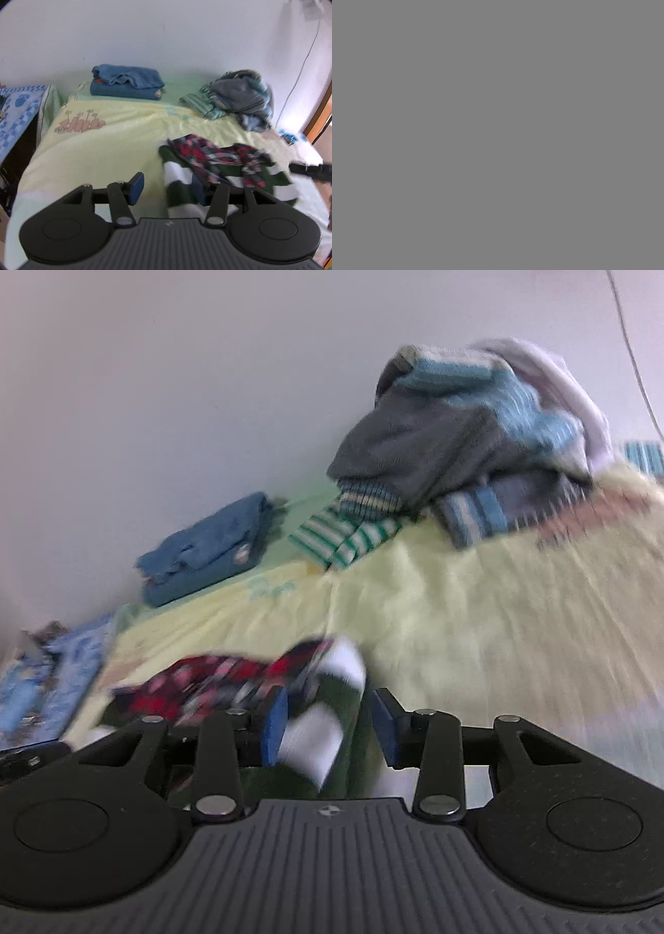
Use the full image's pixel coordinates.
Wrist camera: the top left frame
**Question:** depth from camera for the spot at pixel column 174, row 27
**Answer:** The spot at pixel column 174, row 27 sits about 50.1 cm away.

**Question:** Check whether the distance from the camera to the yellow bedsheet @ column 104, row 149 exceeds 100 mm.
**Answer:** yes

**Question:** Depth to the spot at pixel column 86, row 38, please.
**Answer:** It's about 45.2 cm away.

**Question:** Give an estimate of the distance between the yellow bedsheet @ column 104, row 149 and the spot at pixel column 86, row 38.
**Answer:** ~49.3 cm

